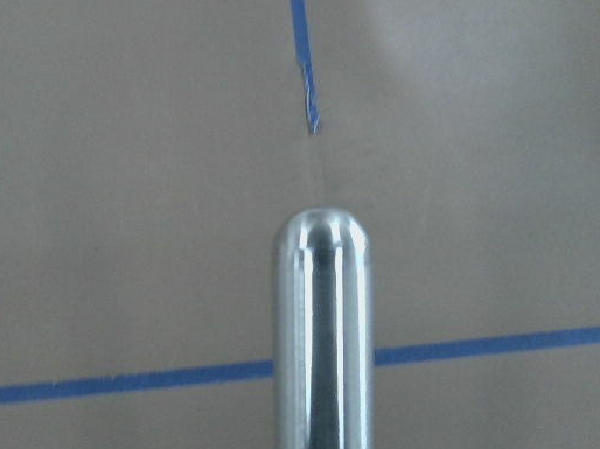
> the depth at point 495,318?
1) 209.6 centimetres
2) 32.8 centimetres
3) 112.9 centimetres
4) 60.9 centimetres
2) 32.8 centimetres
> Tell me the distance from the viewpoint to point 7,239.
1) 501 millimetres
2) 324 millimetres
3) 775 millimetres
2) 324 millimetres
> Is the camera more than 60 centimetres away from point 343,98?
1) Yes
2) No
2) No
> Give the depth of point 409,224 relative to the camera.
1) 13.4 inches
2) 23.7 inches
1) 13.4 inches
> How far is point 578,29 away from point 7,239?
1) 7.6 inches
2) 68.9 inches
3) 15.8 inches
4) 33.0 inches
3) 15.8 inches
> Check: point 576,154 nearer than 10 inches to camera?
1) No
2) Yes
1) No
